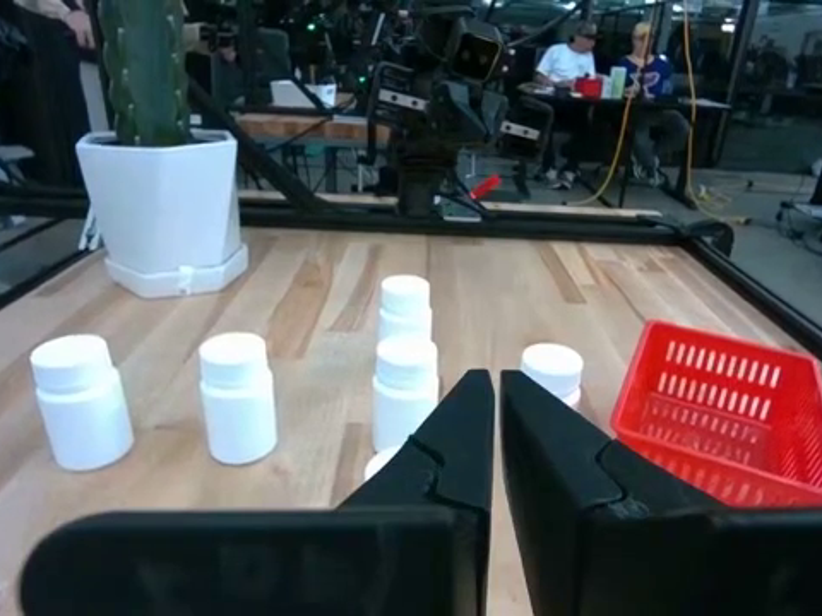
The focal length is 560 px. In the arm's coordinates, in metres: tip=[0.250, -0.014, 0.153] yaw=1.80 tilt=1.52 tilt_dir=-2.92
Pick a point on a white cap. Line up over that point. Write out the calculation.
White cap: pixel (71, 358)
Where the gripper would land: below the image
Error right in the image ~ -0.213 m
Error up in the image ~ 0.166 m
Image right, in the arm's axes = (cos(yaw), sin(yaw)) = (cos(1.80), sin(1.80)) = (-0.227, 0.974)
Image up, in the arm's axes = (-sin(yaw), cos(yaw)) = (-0.974, -0.227)
Move = error right * image right + error up * image up = -0.213 * (-0.227, 0.974) + 0.166 * (-0.974, -0.227) = (-0.113, -0.245) m
Goal = tip + move = (0.250, -0.014) + (-0.113, -0.245) = (0.137, -0.259) m
Distance to move = sqrt((-0.113)**2 + (-0.245)**2) = 0.270 m
Lined up to begin with (within 0.02 m)? 0.270 >= 0.02, so no
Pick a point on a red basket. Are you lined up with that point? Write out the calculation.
Red basket: pixel (721, 413)
Where the gripper would land: below the image
Error right in the image ~ 0.185 m
Error up in the image ~ 0.240 m
Image right, in the arm's axes = (cos(yaw), sin(yaw)) = (cos(1.80), sin(1.80)) = (-0.227, 0.974)
Image up, in the arm's axes = (-sin(yaw), cos(yaw)) = (-0.974, -0.227)
Move = error right * image right + error up * image up = 0.185 * (-0.227, 0.974) + 0.240 * (-0.974, -0.227) = (-0.276, 0.126) m
Goal = tip + move = (0.250, -0.014) + (-0.276, 0.126) = (-0.026, 0.112) m
Distance to move = sqrt((-0.276)**2 + 0.126**2) = 0.303 m
Lined up (within 0.02 m)? 0.303 >= 0.02, so no
